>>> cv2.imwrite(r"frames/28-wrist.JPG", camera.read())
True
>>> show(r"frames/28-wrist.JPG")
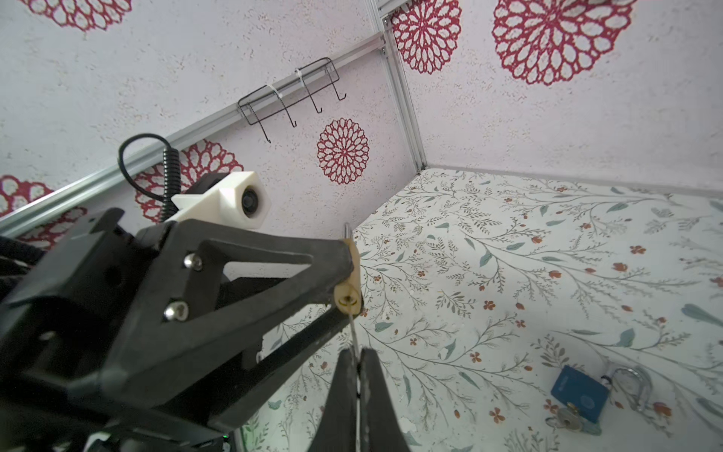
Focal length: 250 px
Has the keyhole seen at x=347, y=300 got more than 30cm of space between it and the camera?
no
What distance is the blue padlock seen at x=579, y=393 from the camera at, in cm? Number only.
25.7
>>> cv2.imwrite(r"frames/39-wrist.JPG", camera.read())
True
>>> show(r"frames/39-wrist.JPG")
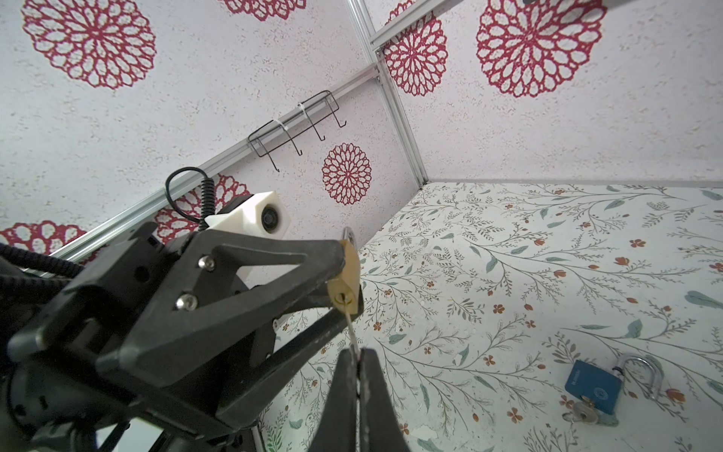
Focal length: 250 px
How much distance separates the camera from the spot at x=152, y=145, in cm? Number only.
50.5
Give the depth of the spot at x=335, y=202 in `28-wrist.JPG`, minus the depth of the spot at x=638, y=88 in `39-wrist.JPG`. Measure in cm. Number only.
32.9
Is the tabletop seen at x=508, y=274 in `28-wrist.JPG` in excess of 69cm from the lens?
no
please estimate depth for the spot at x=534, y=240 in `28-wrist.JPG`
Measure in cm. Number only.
43.6
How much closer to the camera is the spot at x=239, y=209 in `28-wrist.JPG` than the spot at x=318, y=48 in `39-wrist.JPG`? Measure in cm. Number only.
49.3
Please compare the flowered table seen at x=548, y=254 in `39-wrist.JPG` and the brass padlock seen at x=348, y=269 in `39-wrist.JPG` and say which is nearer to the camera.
brass padlock
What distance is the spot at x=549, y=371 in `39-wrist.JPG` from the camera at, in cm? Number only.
30.0
